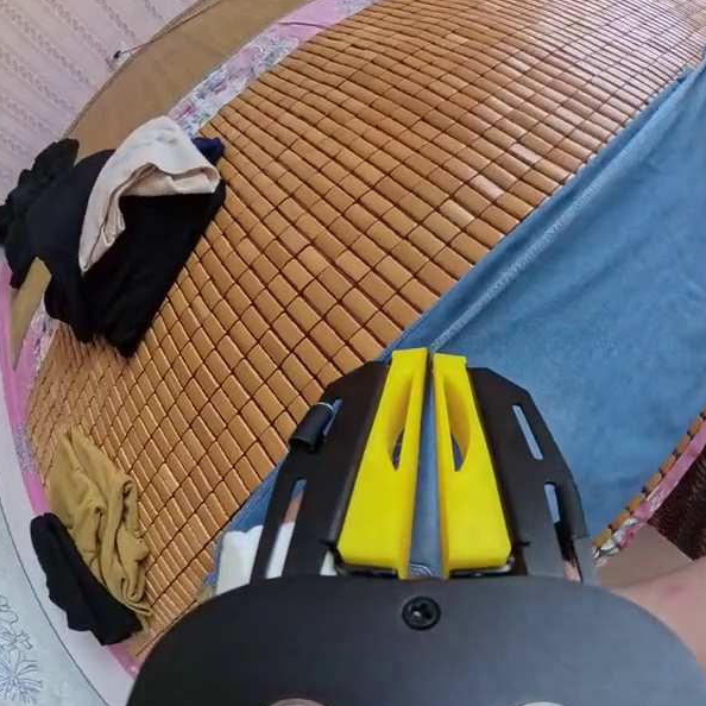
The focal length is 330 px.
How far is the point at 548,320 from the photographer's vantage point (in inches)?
10.91

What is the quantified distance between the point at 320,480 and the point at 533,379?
25.9 cm

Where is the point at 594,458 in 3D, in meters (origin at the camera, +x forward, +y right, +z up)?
(0.241, 0.214, -0.099)

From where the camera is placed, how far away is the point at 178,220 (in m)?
0.442

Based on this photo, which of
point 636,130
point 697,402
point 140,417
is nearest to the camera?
point 697,402

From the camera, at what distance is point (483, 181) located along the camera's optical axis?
33.4cm

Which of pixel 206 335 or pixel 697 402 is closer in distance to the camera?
pixel 697 402

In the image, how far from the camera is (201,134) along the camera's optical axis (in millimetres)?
525

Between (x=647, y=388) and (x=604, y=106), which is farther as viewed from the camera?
(x=604, y=106)

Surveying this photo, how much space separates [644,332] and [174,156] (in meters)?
0.629

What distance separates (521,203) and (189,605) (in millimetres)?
688

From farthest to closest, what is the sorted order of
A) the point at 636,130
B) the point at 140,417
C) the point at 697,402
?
the point at 140,417, the point at 636,130, the point at 697,402

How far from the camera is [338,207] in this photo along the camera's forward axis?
1.269 ft

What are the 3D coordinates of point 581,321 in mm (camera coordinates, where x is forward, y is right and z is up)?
(265, 214, 30)

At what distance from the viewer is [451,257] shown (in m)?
0.331

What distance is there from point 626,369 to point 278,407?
36.2 cm

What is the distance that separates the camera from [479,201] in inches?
13.02

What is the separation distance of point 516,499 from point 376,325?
0.947ft

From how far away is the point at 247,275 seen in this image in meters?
0.412

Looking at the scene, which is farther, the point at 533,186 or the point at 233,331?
the point at 233,331

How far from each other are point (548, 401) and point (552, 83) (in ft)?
1.453

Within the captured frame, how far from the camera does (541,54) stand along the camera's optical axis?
0.330 metres

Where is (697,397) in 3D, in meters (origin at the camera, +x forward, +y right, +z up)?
(0.213, 0.337, -0.048)
